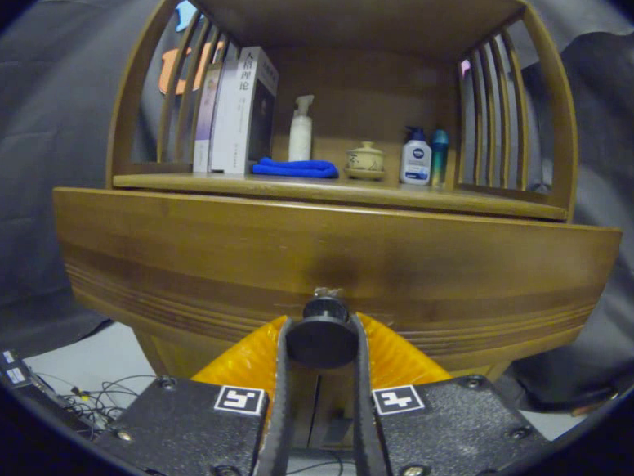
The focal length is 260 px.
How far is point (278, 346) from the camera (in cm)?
10.2
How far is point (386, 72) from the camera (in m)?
0.510
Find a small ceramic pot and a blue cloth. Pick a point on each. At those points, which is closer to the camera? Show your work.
Small ceramic pot: at (363, 156), depth ≈ 48.0 cm
Blue cloth: at (313, 168), depth ≈ 42.6 cm
Depths: 42.6 < 48.0
Closer: blue cloth
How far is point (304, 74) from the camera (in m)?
0.522
